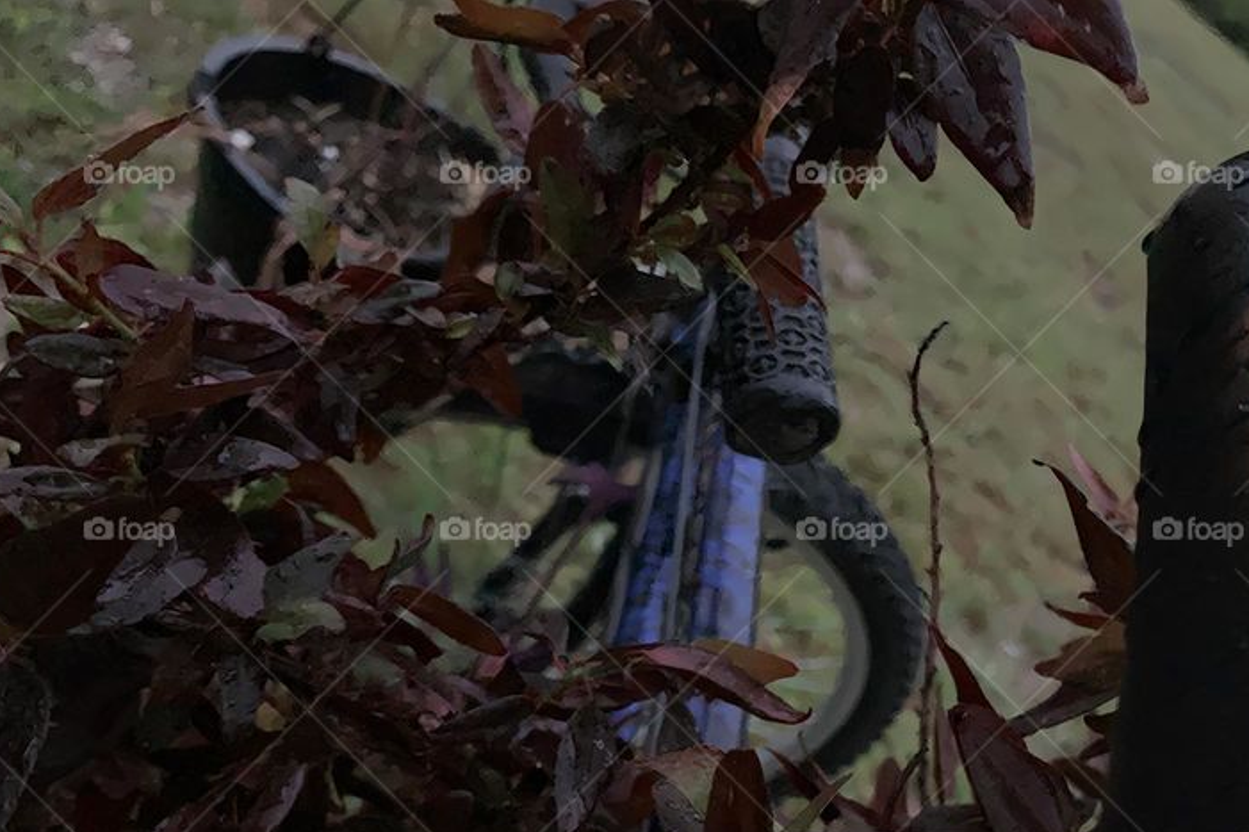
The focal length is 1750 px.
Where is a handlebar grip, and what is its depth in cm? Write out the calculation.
Pixel: (777, 355)
Opposite edges: (777, 138), (777, 462)
Span in pixels = 462 − 138 = 324 px
Real span ≈ 9.8 cm
Distance = focal length × real span ÷ span in pixels = 1750 × 9.8 ÷ 324 = 52.9 cm
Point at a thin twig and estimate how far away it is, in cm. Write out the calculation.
Pixel: (930, 579)
Opposite edges: (930, 804), (938, 323)
Span in pixels = √((938 − 930)² + (804 − 323)²) = 481 px
Real span ≈ 12.7 cm
Distance = focal length × real span ÷ span in pixels = 1750 × 12.7 ÷ 481 = 46.2 cm
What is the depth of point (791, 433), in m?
0.527
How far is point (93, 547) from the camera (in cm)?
36.0
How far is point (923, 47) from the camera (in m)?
0.354
